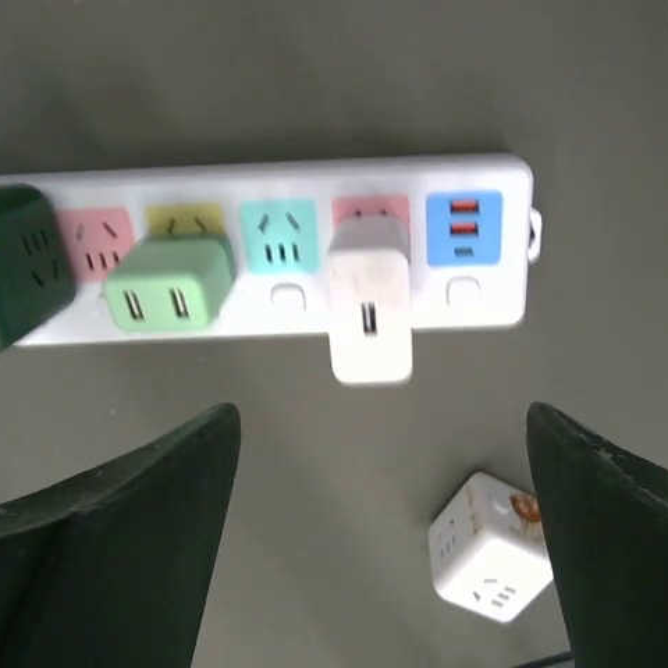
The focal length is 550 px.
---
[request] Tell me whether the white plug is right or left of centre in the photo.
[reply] right
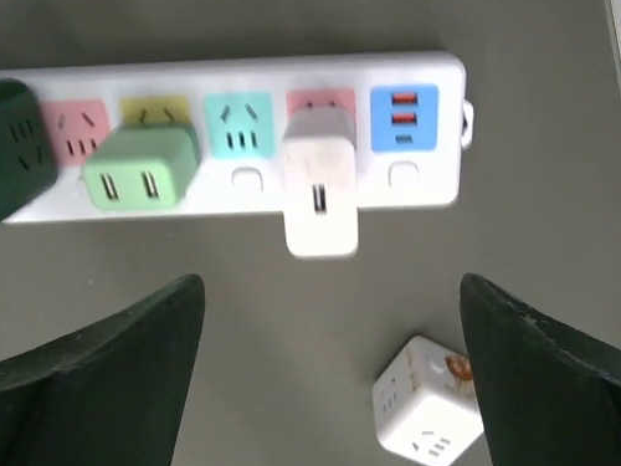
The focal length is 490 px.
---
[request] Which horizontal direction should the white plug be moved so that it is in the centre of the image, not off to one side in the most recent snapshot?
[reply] left
